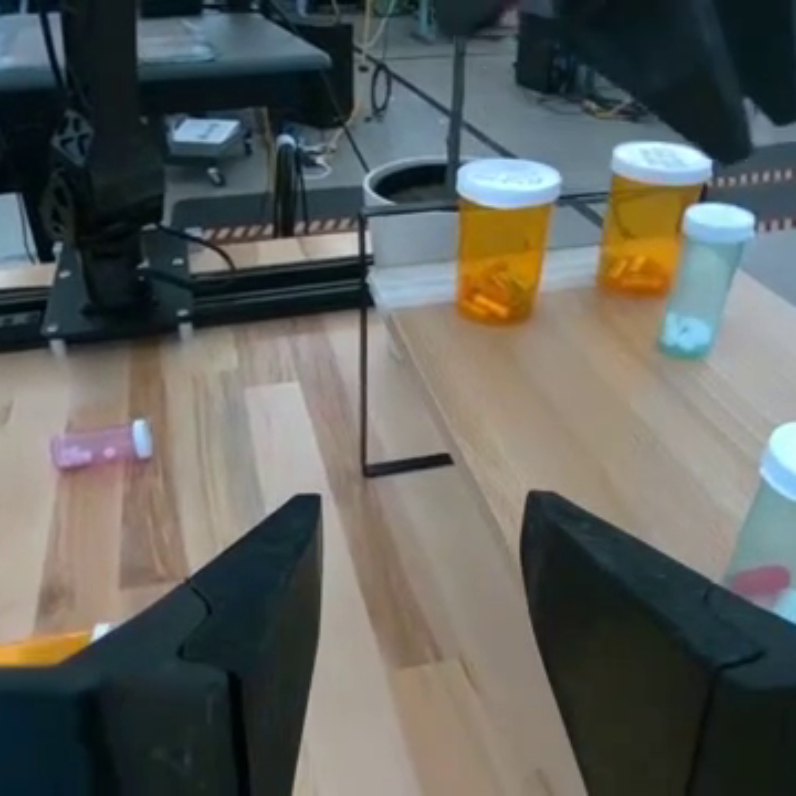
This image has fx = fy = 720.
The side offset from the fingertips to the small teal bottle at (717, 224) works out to 13.6 cm to the right.
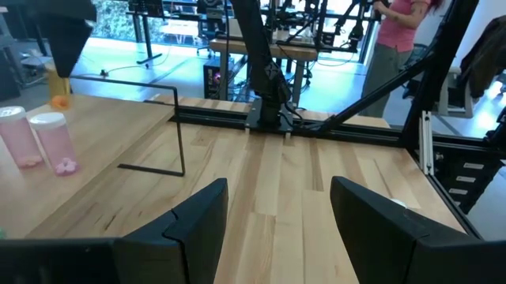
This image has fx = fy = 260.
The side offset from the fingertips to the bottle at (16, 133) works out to 24.6 cm to the left.
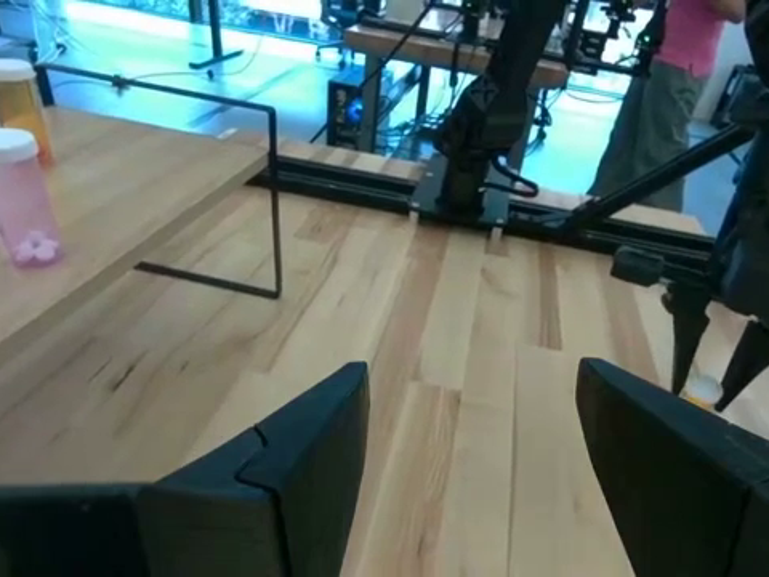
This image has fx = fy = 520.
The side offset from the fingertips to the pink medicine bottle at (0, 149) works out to 19.5 cm to the left.
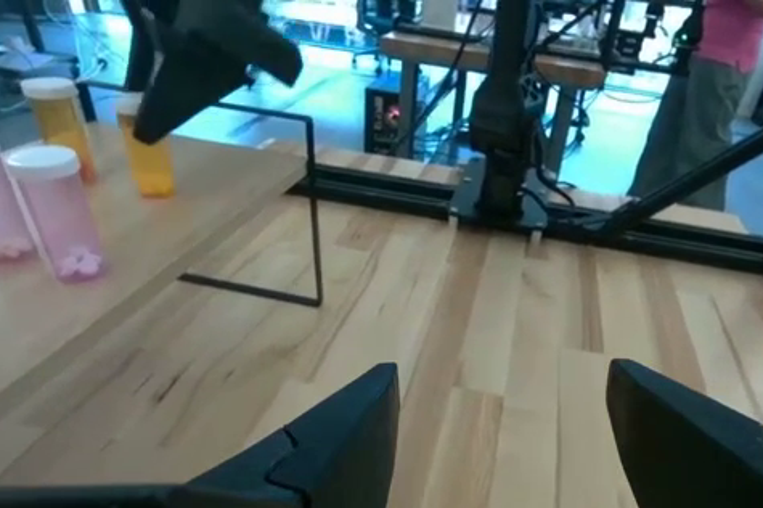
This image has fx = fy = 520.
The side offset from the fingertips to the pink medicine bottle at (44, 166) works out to 19.2 cm to the left.
